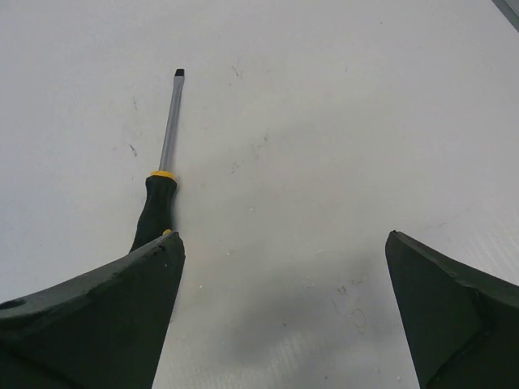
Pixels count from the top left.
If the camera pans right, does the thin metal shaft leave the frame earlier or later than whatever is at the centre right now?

earlier

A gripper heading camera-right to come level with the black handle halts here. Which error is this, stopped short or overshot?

overshot

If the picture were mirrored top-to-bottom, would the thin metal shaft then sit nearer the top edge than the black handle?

no

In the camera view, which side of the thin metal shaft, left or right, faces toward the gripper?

right

